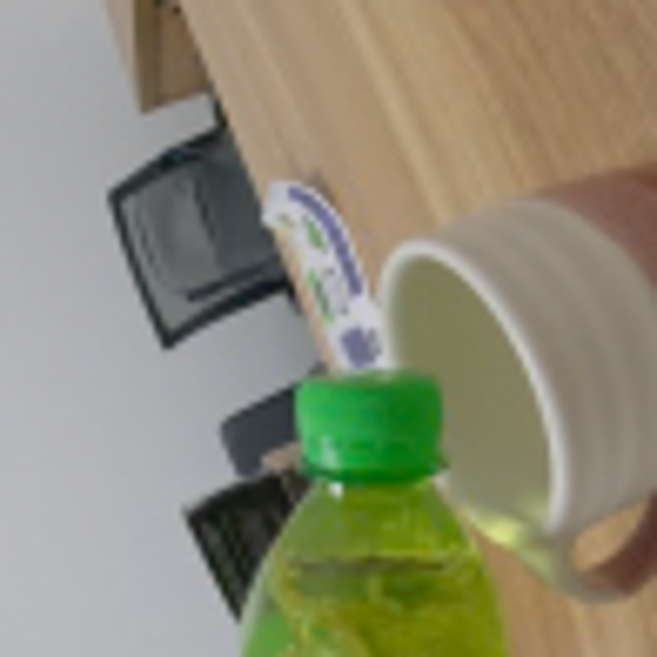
From the lens, the white cup seen at (546, 378) is about 0.1 metres away.
The spot at pixel (184, 325) has a depth from the camera of 1.3 metres.
The vector from the spot at pixel (640, 224) to the spot at pixel (30, 546) has a length of 1.8 metres.
From the lens, the spot at pixel (16, 539) is about 1.5 metres away.
Of the spot at pixel (633, 23) and the spot at pixel (30, 519), the lower depth value goes to the spot at pixel (633, 23).
Measured from the camera, the spot at pixel (30, 351) is 1.6 metres away.
